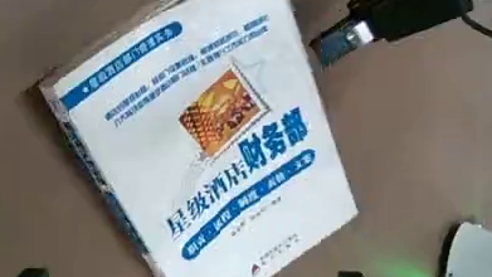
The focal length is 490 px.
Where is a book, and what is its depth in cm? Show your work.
Pixel: (193, 118)
Opposite edges: (116, 216), (315, 83)
Size in pixels = sqrt((315 - 116)**2 + (216 - 83)**2) = 239 px
Physical size ~ 17.2 cm
Depth = focal length * physical size / size in pixels = 490 * 17.2 / 239 = 35.3 cm
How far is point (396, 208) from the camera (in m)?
0.649
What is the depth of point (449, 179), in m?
0.790
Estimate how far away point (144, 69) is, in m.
0.301
